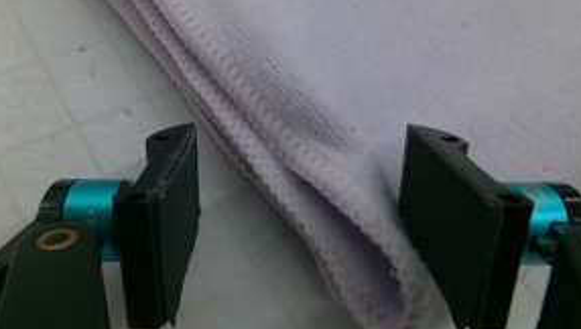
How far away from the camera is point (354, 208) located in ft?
0.29

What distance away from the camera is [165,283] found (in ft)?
0.23

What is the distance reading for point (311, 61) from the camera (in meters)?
0.13

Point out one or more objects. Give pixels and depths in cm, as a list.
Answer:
- towel (437, 17): 17.1 cm

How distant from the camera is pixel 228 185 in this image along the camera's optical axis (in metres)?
0.10

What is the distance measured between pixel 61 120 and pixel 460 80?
0.13m

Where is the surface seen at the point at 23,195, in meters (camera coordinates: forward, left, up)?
(0.098, 0.062, -0.007)

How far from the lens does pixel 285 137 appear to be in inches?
3.71

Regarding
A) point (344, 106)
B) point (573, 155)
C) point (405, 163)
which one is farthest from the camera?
point (573, 155)

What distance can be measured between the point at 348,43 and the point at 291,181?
7.1cm

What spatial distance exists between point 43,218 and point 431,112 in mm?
109

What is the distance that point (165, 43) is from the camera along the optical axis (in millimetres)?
106

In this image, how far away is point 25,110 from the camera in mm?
107

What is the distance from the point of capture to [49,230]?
6.7 centimetres

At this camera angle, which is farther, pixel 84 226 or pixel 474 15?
pixel 474 15

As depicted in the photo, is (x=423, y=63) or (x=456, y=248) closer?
(x=456, y=248)

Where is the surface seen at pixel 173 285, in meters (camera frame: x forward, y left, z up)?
(0.074, 0.020, -0.020)

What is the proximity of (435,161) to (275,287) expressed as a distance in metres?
0.05
